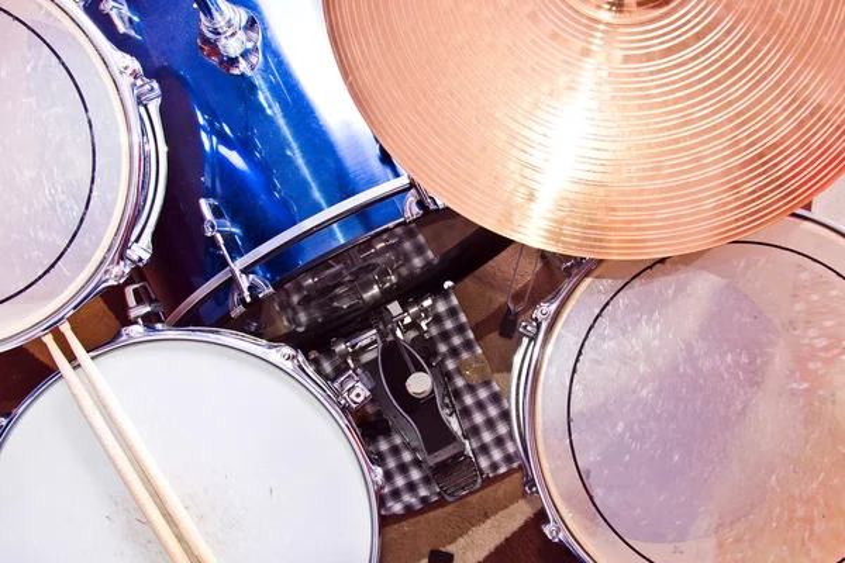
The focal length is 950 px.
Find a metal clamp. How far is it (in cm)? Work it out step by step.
Pixel: (238, 276)
Edges: (204, 197), (251, 301)
Apparent size = √((251 − 204)² + (301 − 197)²) = 114 px
True size ≈ 13.7 cm
Depth = focal length × true size ÷ apparent size = 950 × 13.7 ÷ 114 = 114.2 cm
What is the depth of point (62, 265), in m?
1.102
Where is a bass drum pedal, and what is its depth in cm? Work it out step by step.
Pixel: (414, 391)
Edges: (375, 314), (464, 494)
Apparent size = √((464 − 375)² + (494 − 314)²) = 201 px
True size ≈ 28.3 cm
Depth = focal length × true size ÷ apparent size = 950 × 28.3 ÷ 201 = 133.8 cm
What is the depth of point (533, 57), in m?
0.906
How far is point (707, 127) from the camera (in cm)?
92.0
